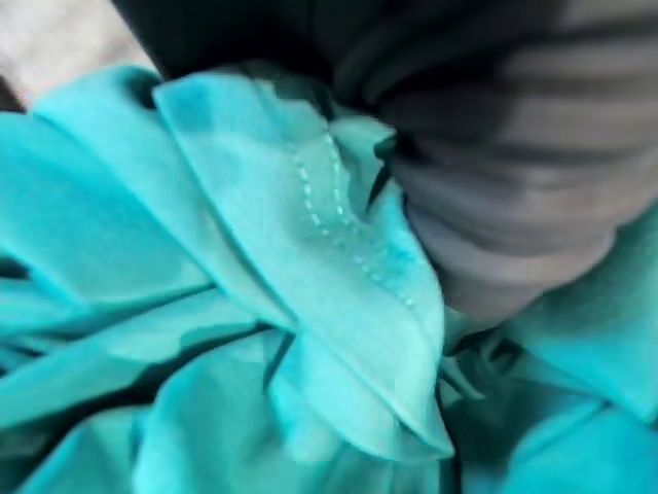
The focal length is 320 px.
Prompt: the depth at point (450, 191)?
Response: roughly 68 millimeters

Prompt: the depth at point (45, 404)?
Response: roughly 61 millimeters

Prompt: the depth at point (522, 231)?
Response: roughly 66 millimeters

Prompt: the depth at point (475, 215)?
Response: roughly 68 millimeters

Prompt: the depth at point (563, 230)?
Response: roughly 65 millimeters

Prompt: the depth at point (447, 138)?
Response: roughly 63 millimeters

